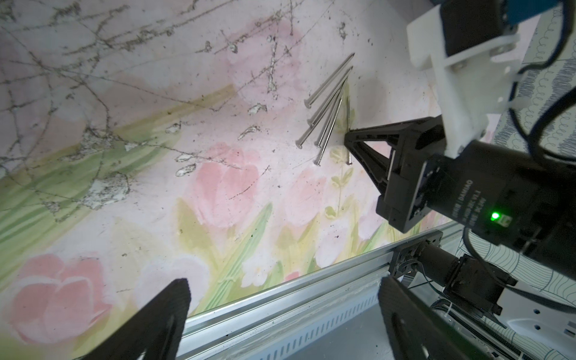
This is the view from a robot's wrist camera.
Can you tell how far the thin dark grey metal nail at pixel column 321, row 154 is from the camera?
A. 0.22 meters
B. 0.15 meters
C. 0.32 meters
D. 0.47 meters

A. 0.22 meters

To point the jaws dead-on at the thin dark grey metal nail at pixel column 321, row 154, how much should they move horizontally and vertically in the gripper's own frame?
A. 0.04 meters to the left; 0.01 meters up
B. 0.04 meters to the right; 0.01 meters up

B. 0.04 meters to the right; 0.01 meters up

